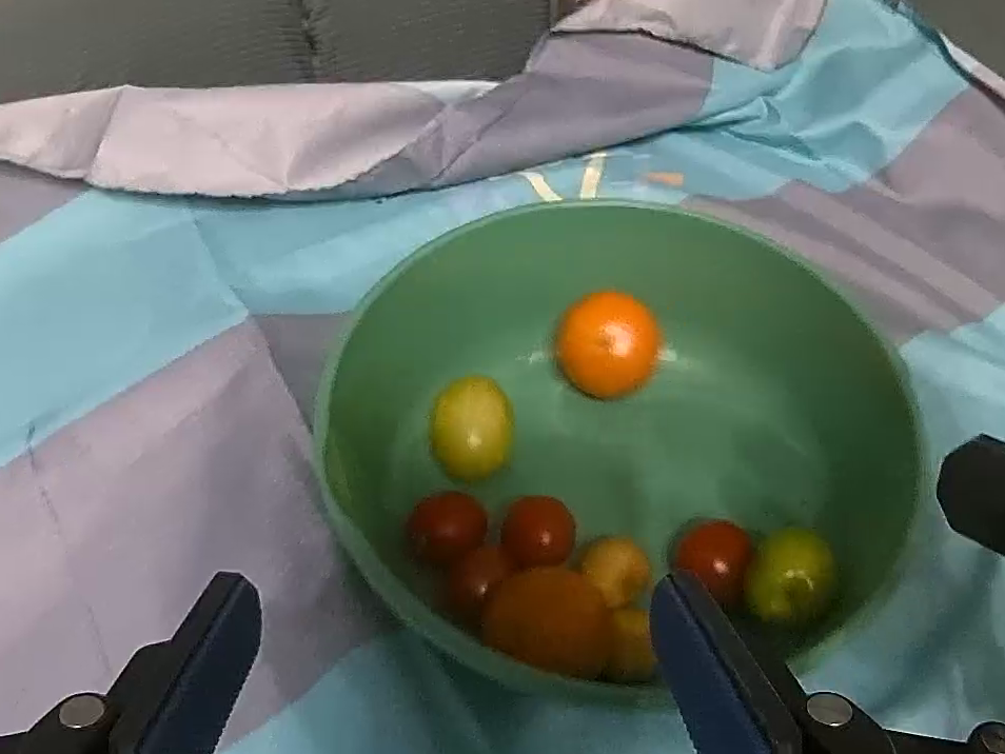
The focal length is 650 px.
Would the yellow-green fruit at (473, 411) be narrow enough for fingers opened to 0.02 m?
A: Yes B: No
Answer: B
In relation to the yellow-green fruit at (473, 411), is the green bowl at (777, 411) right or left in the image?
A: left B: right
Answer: B
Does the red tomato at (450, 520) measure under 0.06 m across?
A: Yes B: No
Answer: A
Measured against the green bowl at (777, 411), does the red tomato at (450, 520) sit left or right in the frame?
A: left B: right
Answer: A
